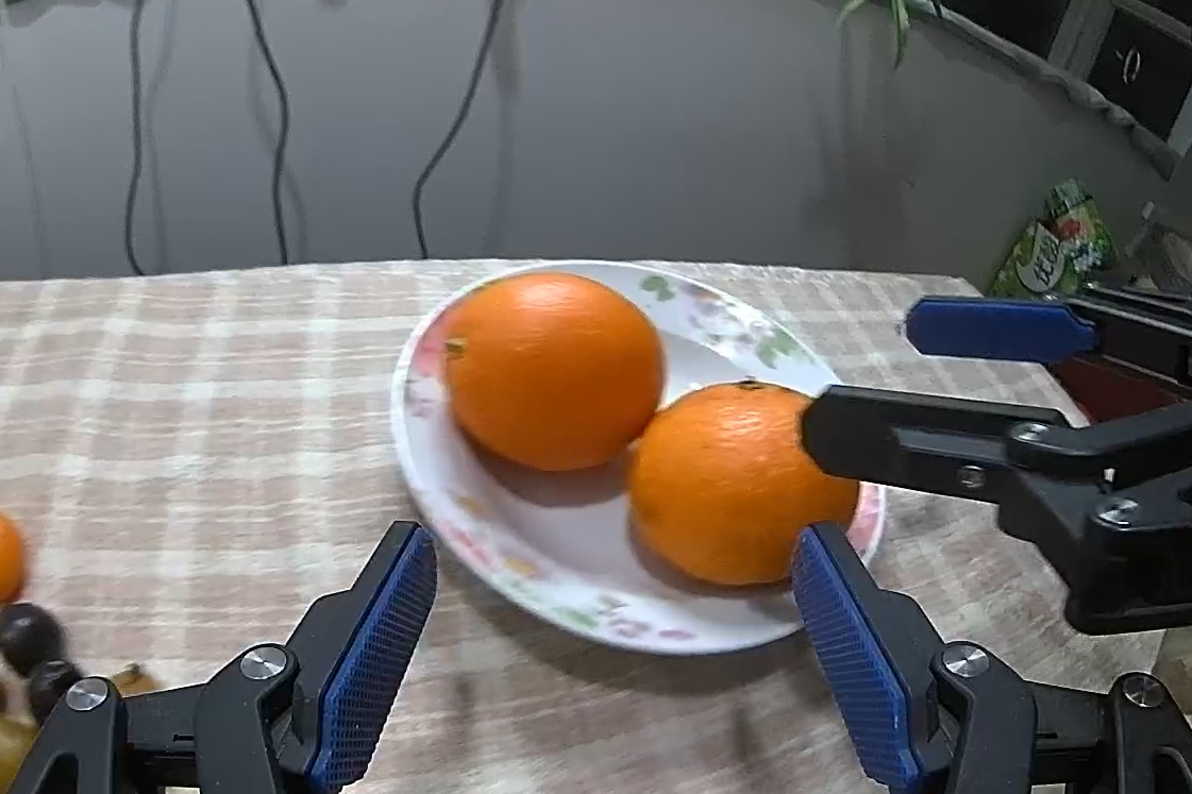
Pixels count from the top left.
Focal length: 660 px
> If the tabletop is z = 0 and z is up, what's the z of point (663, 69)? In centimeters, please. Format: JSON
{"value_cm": 6.4}
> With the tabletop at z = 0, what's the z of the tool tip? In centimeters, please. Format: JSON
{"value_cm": 7.7}
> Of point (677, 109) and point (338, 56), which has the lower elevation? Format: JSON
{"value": "point (677, 109)"}
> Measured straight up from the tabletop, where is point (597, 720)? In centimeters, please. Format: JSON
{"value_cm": 0.0}
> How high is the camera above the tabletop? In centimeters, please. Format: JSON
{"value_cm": 18.5}
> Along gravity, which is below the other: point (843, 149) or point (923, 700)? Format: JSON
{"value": "point (843, 149)"}
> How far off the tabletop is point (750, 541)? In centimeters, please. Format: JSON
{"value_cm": 4.7}
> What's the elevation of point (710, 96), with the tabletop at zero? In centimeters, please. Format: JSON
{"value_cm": 4.8}
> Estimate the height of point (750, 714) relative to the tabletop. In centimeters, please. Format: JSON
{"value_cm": 0.0}
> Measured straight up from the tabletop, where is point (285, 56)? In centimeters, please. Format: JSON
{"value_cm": 5.4}
